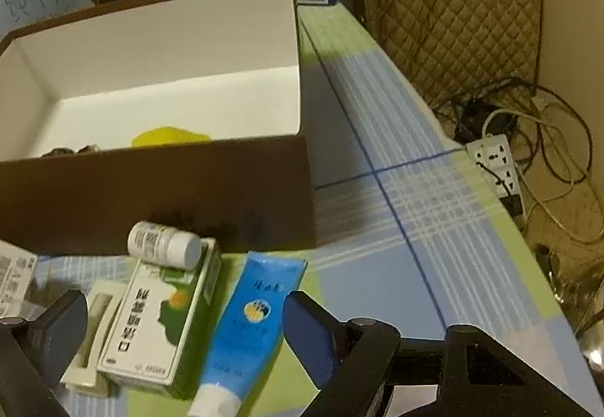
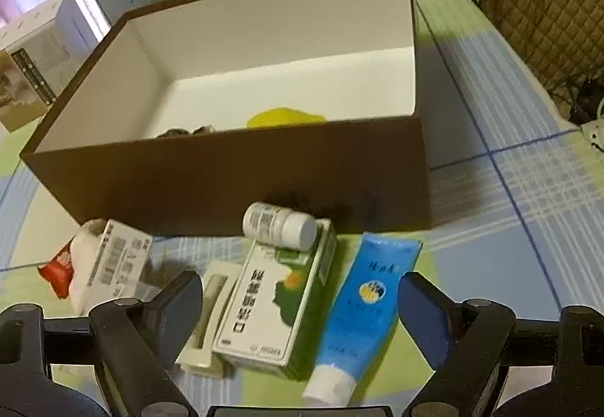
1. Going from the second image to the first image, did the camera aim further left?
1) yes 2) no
2)
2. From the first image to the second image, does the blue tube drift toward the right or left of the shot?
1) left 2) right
2)
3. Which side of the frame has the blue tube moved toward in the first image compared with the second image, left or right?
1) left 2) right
1)
